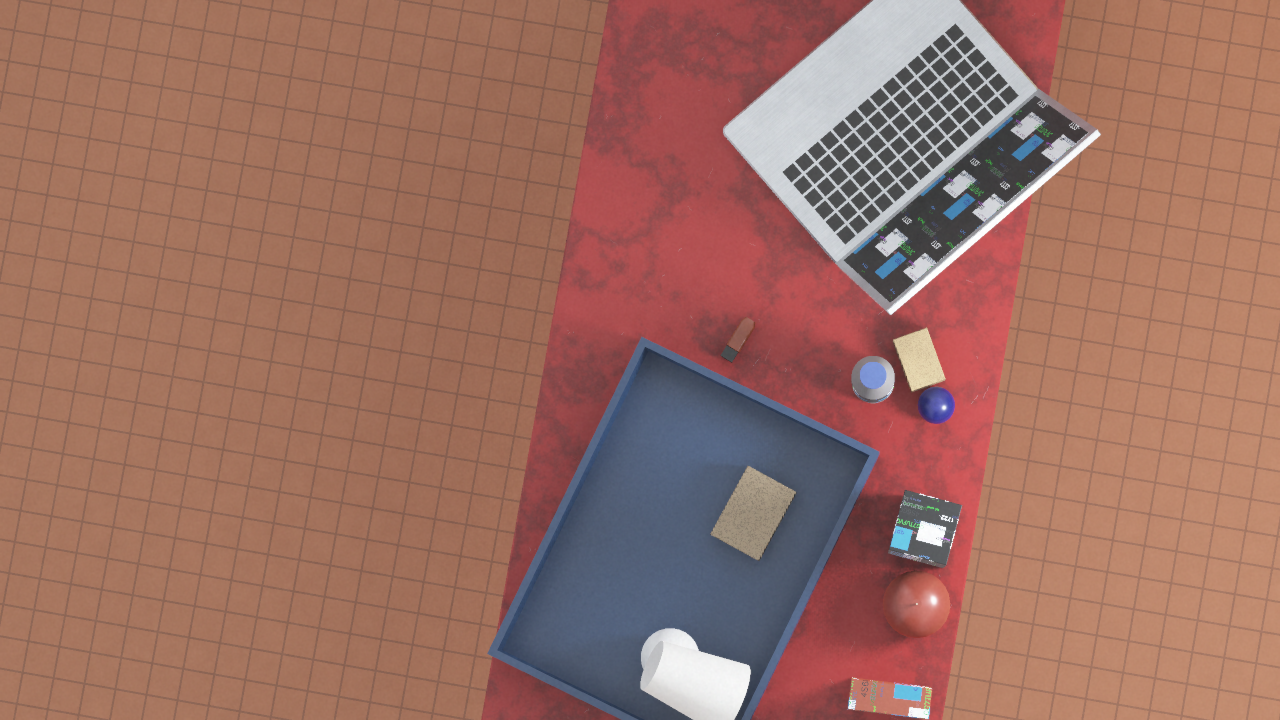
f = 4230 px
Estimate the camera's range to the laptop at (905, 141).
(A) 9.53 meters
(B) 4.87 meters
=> (B) 4.87 meters
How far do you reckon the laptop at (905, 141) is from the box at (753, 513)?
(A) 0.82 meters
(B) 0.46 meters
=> (B) 0.46 meters
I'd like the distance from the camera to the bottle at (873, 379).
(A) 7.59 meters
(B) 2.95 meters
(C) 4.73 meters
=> (C) 4.73 meters
